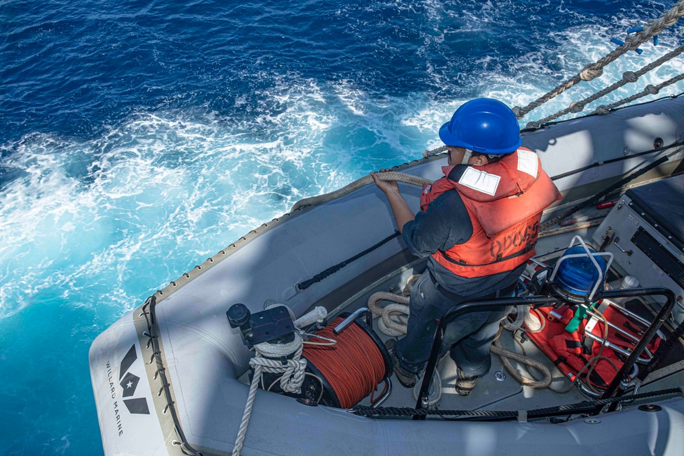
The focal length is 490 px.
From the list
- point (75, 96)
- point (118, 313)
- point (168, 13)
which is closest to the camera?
point (118, 313)

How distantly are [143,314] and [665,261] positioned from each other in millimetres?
2995

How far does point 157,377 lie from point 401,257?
1.79m

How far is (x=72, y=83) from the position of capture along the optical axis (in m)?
8.95

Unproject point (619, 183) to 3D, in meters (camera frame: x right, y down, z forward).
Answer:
(2.26, -0.36, 3.96)

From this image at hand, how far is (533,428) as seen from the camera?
2043mm

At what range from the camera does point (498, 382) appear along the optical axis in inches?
112

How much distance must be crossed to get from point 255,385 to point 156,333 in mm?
686

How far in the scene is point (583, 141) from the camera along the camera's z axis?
3.95 meters

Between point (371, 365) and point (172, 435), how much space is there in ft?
3.34

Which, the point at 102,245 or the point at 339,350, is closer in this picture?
the point at 339,350

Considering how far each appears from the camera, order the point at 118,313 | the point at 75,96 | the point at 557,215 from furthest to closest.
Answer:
1. the point at 75,96
2. the point at 118,313
3. the point at 557,215

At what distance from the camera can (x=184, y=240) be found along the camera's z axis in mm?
6598

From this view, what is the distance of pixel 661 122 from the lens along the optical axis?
4219 millimetres

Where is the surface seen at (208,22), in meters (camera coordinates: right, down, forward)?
(-2.89, -4.44, 10.51)

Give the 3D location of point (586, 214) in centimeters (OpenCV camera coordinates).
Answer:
(201, -11, 399)

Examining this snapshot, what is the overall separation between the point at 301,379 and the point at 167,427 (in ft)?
2.06

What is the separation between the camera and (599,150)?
13.0ft

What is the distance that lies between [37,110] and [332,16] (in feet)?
20.0

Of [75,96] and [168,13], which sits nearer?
[75,96]

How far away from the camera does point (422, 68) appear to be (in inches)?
362

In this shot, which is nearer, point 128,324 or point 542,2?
point 128,324

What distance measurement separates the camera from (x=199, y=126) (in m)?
8.10
